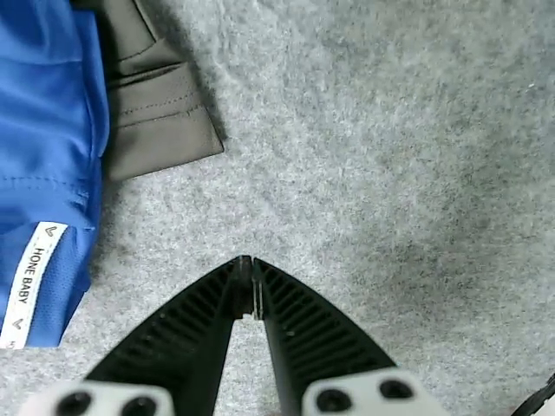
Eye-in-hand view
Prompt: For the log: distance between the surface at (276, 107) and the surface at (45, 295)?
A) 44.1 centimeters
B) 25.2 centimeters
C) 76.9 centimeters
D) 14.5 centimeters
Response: D

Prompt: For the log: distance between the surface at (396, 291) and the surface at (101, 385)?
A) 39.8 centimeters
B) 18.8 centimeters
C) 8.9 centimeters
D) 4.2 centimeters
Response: B

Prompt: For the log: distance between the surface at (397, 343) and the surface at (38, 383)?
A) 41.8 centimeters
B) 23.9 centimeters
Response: B

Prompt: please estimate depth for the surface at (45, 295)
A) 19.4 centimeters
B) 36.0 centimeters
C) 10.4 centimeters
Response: A

